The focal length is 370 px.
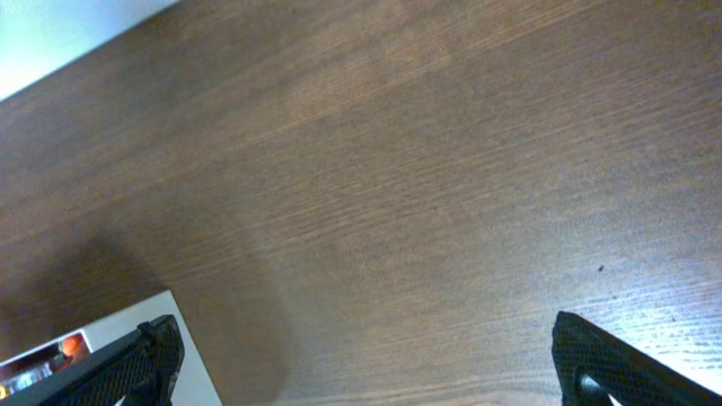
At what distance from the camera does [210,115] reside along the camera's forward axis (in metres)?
0.341

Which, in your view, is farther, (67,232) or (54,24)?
(67,232)

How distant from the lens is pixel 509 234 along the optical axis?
285 mm

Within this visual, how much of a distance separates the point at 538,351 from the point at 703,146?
0.187m

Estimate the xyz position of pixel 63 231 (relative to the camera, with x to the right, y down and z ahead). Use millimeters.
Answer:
(-323, 33, 398)

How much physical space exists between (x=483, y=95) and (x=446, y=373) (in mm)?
230

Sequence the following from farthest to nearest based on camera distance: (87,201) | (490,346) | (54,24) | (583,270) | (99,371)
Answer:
(87,201) → (54,24) → (490,346) → (583,270) → (99,371)

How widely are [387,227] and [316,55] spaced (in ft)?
0.517

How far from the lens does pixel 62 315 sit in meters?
0.409

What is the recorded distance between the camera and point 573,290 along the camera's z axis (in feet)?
0.910

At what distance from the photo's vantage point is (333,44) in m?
0.306

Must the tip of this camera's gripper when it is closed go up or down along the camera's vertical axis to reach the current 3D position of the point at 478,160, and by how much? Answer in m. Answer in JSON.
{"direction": "up", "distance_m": 0.067}

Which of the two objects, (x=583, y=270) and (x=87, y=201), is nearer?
(x=583, y=270)

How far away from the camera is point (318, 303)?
1.084 feet

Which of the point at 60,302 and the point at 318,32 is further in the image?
the point at 60,302

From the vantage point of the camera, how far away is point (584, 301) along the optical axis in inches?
10.88

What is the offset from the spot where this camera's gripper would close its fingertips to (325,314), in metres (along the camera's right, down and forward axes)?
(-0.029, 0.066, 0.235)

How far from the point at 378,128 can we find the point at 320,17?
10.6 cm

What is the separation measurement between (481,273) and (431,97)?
0.146m

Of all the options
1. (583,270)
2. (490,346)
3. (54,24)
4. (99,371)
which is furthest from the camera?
(54,24)

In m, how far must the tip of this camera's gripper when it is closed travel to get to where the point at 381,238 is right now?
0.217

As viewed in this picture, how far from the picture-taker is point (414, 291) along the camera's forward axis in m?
0.308

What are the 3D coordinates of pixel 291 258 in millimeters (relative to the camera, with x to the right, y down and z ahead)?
(-60, 52, 333)

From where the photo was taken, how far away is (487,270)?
292mm

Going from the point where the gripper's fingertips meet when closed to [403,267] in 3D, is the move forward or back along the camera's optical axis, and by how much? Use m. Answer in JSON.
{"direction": "forward", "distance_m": 0.214}

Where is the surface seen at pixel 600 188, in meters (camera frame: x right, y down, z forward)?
(0.179, -0.009, 0.267)

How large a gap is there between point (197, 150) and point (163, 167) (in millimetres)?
44
